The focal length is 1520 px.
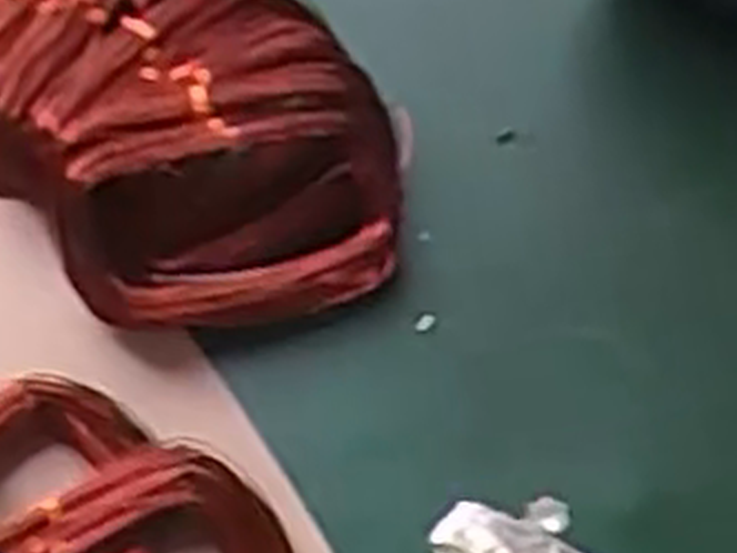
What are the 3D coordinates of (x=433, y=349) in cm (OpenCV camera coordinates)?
(3.4, 3.8, 79.6)

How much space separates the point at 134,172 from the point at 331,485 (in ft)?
0.630

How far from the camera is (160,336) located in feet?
2.586

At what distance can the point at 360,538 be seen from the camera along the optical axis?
72.8cm

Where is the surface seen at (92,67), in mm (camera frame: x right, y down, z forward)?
(-153, -115, 871)

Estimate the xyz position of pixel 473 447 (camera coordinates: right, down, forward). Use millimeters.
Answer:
(53, 87, 767)

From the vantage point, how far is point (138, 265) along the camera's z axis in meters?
0.793

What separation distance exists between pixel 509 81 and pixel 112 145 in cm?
42.4

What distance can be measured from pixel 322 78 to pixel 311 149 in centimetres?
3.8

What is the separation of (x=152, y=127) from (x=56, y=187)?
5.8 cm

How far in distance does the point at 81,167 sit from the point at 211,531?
0.215 m

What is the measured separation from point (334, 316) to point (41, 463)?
0.549 ft

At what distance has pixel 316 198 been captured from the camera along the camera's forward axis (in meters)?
0.821

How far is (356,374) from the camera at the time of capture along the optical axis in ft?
2.578

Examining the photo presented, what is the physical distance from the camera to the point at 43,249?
0.809m

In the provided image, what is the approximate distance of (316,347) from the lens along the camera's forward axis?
794mm

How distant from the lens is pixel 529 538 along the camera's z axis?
724 millimetres

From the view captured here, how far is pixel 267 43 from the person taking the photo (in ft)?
2.752
